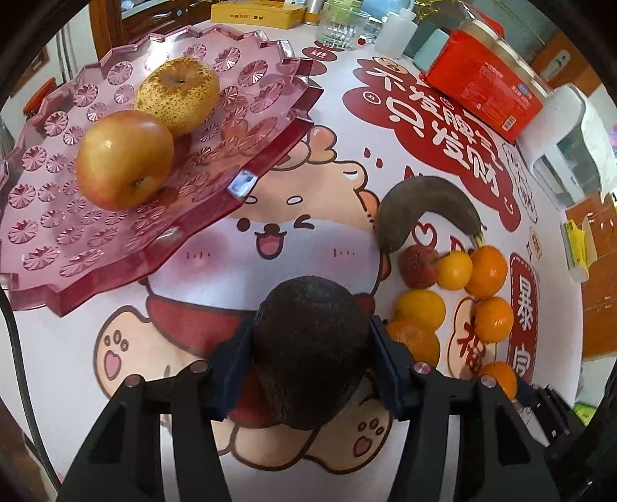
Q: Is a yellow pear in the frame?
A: yes
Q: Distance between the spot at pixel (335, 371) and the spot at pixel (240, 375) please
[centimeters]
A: Roughly 3.8 cm in a straight line.
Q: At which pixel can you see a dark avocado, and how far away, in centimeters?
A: (312, 347), 8.6 cm
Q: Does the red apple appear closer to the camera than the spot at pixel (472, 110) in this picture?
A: yes
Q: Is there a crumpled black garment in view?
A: no
